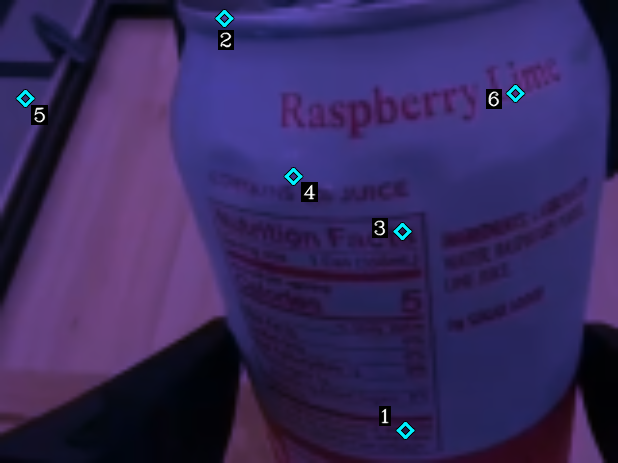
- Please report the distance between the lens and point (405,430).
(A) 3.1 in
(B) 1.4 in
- (A)
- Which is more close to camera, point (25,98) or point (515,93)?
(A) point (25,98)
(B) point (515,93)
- (B)
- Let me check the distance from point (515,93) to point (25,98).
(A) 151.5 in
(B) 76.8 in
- (B)
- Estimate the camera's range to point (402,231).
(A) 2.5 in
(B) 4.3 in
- (A)
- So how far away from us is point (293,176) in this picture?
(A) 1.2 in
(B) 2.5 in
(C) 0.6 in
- (B)
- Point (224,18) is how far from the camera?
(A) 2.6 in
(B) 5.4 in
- (A)
